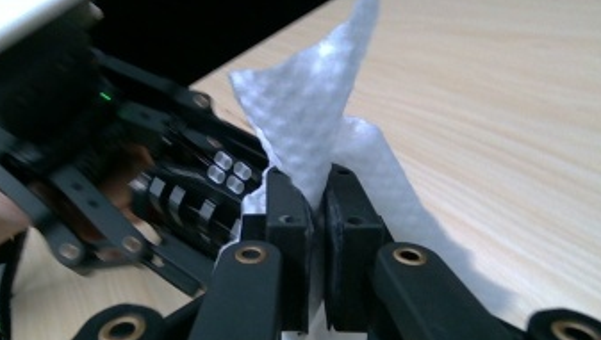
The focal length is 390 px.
### Tell me the distance between the spot at (296, 191) and the white wet wipe located at (320, 120).
a. 1.7 centimeters
b. 4.6 centimeters
c. 2.8 centimeters
a

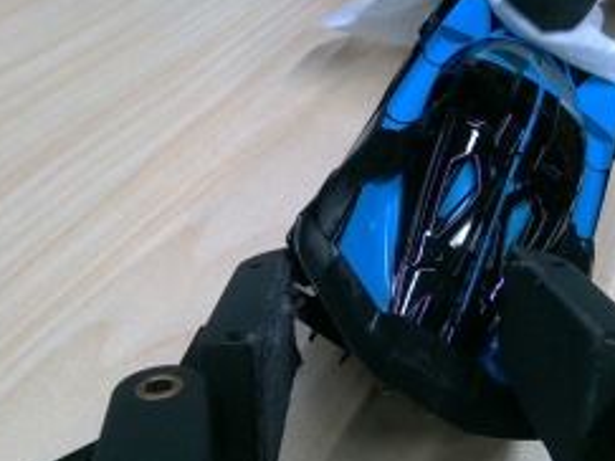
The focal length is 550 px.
### Tell me the distance between the toy car located at (474, 206) and the spot at (105, 244).
a. 3.9 centimeters
b. 2.3 centimeters
c. 6.5 centimeters
d. 11.0 centimeters
d

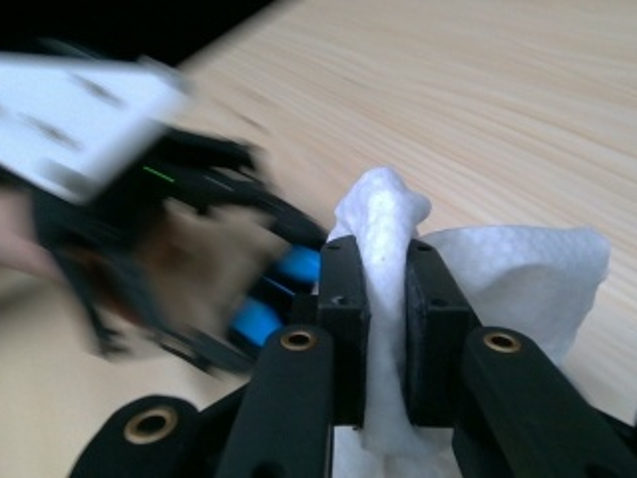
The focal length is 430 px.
### Tell me the distance between the spot at (375, 66) and the crumpled white wipe located at (516, 269).
a. 10.4 centimeters
b. 17.7 centimeters
c. 29.9 centimeters
d. 6.2 centimeters
c

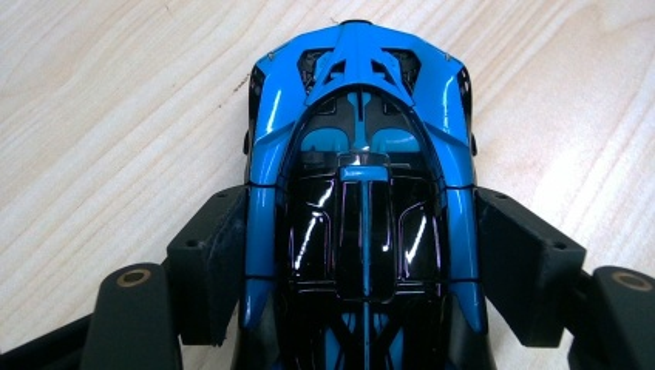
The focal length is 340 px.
### Tell me the distance between the spot at (349, 290) and the spot at (88, 170).
a. 11.7 centimeters
b. 5.6 centimeters
a

